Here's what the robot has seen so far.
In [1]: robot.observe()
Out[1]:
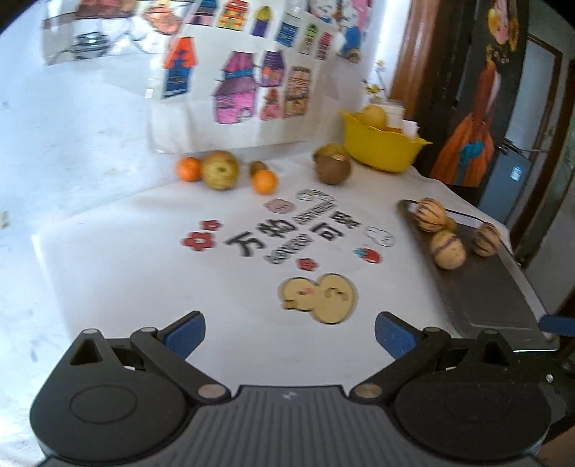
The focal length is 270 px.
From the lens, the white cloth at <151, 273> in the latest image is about 19.9 cm away.
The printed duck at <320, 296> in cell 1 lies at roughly 22.1 cm from the camera.
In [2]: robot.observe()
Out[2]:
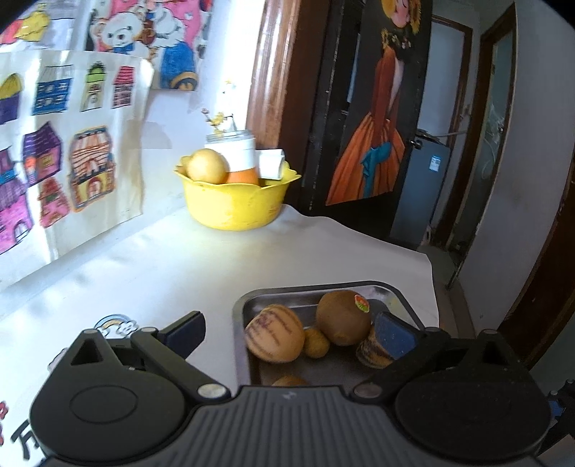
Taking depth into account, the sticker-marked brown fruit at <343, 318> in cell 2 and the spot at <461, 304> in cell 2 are 137.9 cm apart.
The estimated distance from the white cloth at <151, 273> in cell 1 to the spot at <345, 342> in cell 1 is 16.4 cm.
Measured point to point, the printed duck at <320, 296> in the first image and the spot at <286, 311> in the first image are 3.6 cm apart.
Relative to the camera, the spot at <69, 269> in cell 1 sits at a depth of 17.5 cm.
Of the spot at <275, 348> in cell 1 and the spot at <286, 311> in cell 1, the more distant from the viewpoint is the spot at <286, 311> in cell 1.
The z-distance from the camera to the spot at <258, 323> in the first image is 18.7 cm.
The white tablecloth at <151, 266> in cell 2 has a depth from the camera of 32.5 cm.
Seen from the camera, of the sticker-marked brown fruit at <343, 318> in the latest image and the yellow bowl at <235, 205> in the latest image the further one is the yellow bowl.
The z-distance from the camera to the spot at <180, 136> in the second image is 42.3 cm.
